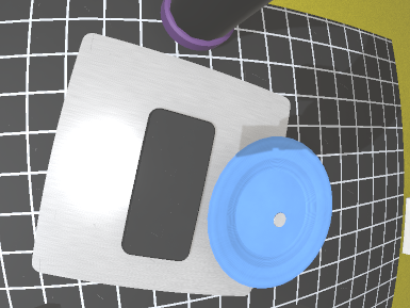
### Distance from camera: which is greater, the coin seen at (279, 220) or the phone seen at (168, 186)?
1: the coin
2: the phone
1

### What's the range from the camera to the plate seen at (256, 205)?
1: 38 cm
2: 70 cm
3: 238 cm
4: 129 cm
1

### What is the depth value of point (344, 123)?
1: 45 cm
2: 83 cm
1

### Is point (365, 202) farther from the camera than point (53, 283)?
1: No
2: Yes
2

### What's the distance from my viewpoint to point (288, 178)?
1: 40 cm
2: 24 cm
1

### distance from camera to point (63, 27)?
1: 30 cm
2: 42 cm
1

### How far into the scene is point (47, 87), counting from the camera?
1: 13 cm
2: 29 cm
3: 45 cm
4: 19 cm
2

